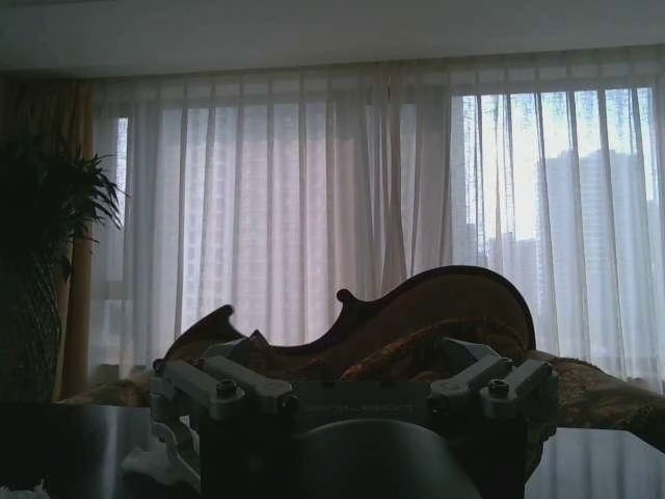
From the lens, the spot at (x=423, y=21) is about 1.9 meters away.
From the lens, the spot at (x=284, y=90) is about 2.5 meters away.
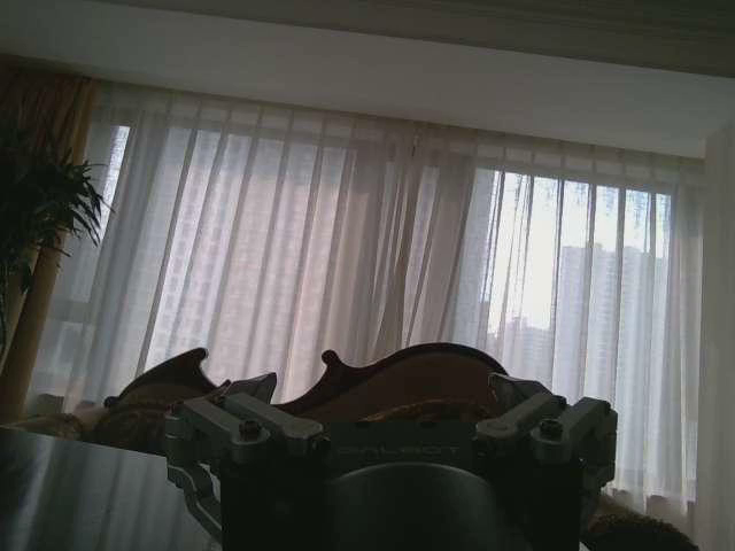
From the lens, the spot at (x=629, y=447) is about 2.3 meters away.
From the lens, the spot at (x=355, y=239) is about 2.5 meters away.
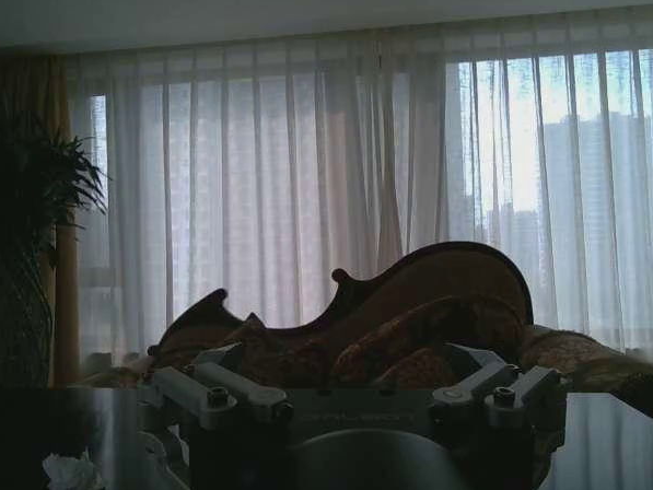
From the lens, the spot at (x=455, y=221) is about 2.4 meters away.
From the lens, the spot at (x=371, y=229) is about 2.5 meters away.
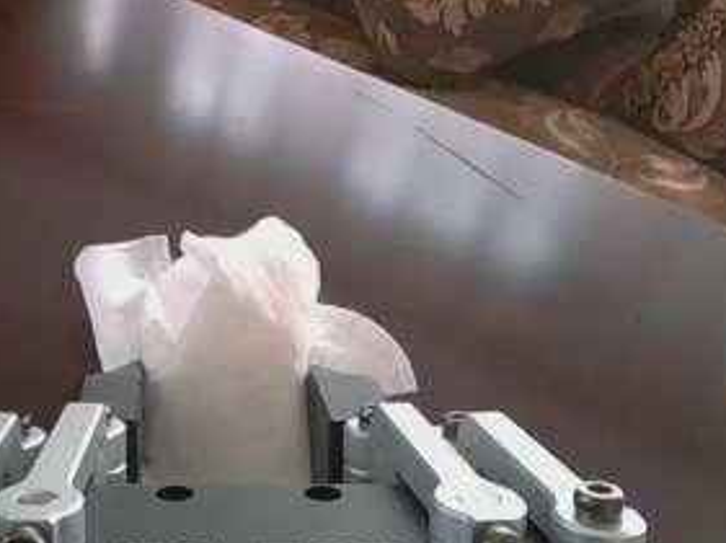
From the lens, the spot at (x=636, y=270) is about 0.3 meters away.
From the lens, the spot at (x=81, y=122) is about 0.3 meters away.
